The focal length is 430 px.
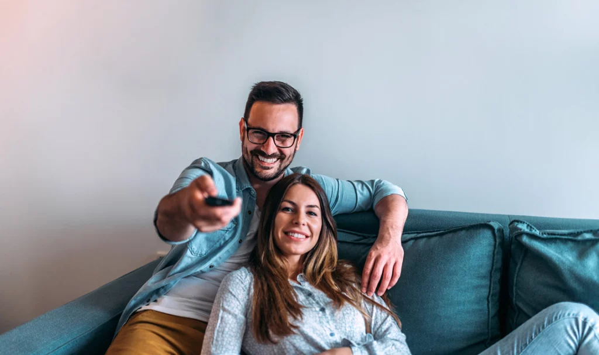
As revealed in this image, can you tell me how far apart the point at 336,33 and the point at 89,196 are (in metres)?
1.40

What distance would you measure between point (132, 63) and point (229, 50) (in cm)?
48

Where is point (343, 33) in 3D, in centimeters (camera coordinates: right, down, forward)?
(18, -59, 174)

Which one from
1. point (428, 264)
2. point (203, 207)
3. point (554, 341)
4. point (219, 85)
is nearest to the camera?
point (203, 207)

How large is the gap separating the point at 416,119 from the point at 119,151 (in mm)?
1360

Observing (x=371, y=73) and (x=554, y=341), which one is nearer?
(x=554, y=341)

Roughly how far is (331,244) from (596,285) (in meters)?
0.74

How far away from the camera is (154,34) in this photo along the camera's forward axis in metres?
1.93

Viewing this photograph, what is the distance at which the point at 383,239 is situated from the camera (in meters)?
1.33

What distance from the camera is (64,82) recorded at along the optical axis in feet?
6.70

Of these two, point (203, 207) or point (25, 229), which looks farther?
point (25, 229)

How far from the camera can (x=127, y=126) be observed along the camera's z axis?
200cm

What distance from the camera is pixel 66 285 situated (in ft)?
7.22

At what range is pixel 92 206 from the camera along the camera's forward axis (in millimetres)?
2078

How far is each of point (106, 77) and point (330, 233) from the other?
1.35m

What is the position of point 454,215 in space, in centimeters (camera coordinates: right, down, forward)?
(54, 13, 149)

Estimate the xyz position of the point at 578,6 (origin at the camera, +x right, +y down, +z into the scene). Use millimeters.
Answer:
(999, -612, 1528)

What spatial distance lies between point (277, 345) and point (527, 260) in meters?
0.77

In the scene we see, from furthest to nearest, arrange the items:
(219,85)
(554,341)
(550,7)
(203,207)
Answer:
(219,85), (550,7), (554,341), (203,207)

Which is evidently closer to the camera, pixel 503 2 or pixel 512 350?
pixel 512 350

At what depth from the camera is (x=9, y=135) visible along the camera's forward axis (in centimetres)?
212

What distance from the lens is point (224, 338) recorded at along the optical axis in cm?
110

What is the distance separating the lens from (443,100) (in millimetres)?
1666
